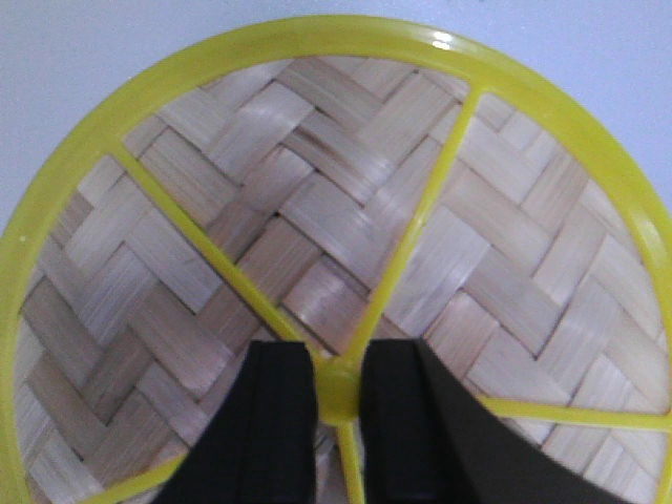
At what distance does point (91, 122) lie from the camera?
0.152 meters

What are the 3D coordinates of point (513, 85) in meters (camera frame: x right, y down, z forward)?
(0.055, -0.047, 0.158)

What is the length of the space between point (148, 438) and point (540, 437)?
0.330 feet

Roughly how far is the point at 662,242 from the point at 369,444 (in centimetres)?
11.6

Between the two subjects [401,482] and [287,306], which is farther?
[287,306]

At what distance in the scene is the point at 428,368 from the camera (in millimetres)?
98

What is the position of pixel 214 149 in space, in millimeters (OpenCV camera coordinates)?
(-33, -26, 147)

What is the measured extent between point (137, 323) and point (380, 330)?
0.064m

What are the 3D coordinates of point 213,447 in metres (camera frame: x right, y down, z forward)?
(-0.019, 0.032, 0.081)

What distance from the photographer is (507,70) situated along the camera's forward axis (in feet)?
0.518

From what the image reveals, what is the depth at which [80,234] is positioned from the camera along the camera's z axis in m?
0.148

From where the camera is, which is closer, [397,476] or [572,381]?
[397,476]

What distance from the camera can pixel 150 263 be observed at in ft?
0.461

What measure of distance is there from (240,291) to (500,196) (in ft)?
0.258

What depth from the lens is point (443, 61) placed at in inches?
6.18

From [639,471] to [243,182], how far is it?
13.3 cm

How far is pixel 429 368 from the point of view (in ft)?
0.323

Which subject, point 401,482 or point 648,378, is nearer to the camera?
point 401,482

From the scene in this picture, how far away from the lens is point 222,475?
76 millimetres

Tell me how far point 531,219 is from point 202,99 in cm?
10.2

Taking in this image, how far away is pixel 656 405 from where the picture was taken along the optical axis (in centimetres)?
14.5
